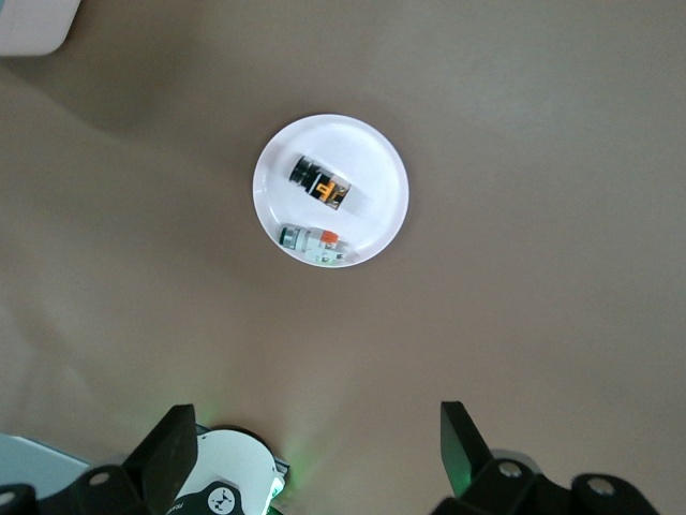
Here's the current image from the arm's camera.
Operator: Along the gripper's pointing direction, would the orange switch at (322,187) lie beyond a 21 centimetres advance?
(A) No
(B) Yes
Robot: (B)
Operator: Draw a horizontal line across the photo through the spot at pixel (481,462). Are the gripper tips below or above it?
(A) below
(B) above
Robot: (B)
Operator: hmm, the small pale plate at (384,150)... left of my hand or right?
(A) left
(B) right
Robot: (B)
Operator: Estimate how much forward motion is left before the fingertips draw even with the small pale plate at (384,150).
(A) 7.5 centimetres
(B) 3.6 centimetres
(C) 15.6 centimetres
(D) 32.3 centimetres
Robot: (D)
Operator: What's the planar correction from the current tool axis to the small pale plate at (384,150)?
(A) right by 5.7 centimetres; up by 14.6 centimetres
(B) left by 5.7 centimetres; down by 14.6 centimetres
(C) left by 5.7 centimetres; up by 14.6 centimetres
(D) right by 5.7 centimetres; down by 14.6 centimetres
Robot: (A)
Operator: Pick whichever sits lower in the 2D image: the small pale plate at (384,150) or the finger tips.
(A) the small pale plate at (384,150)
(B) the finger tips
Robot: (B)
